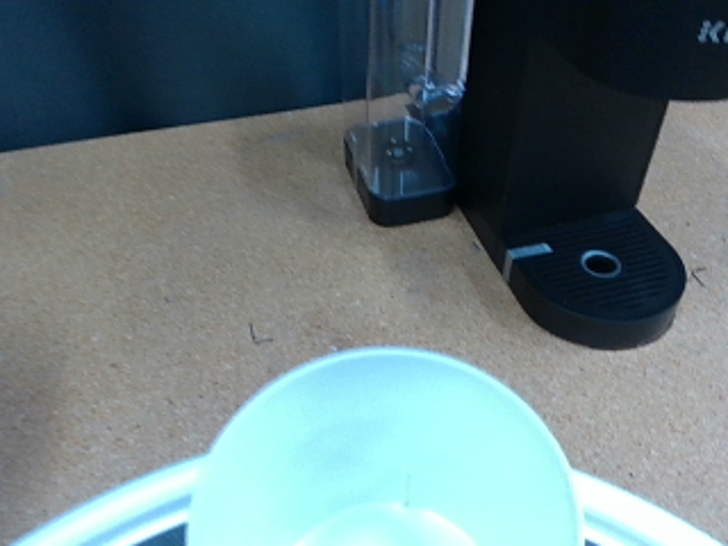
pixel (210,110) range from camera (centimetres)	70.7
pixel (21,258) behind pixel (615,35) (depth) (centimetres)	21.0
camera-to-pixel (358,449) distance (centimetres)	17.2
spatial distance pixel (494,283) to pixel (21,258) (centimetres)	37.5
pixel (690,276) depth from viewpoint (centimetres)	53.9
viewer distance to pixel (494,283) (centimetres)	53.4
